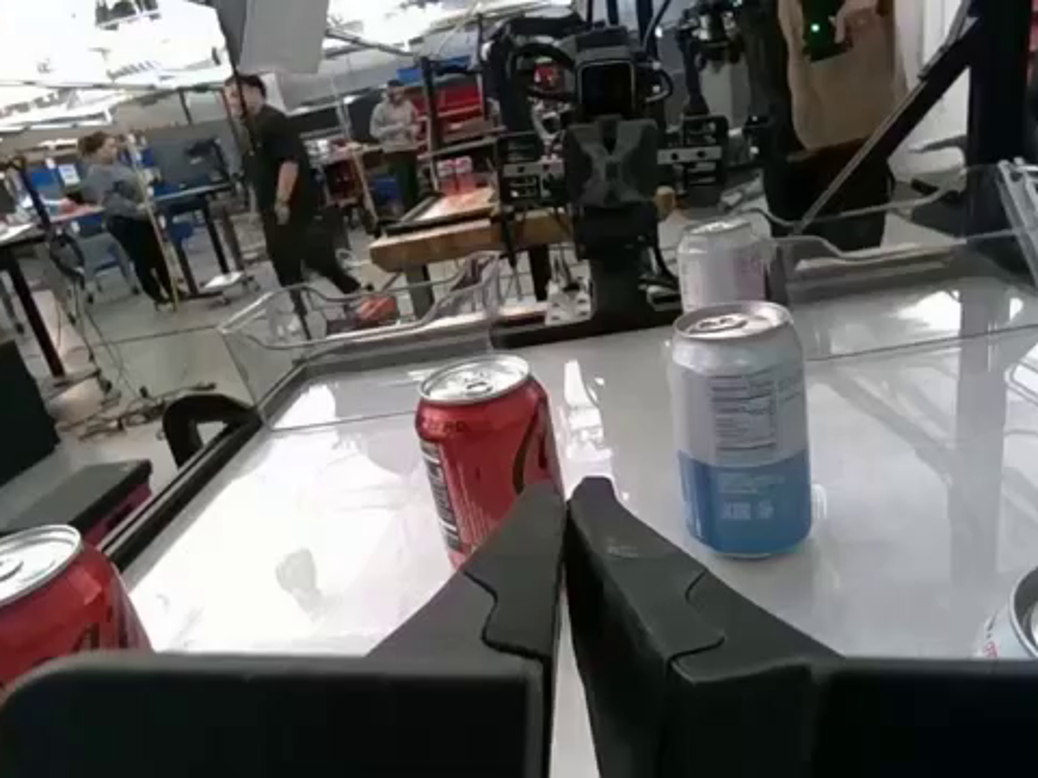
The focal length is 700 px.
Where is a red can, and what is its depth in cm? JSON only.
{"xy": [483, 420], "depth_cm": 31.7}
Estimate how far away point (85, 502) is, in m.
1.997
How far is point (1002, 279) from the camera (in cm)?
63.0
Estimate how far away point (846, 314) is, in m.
0.665
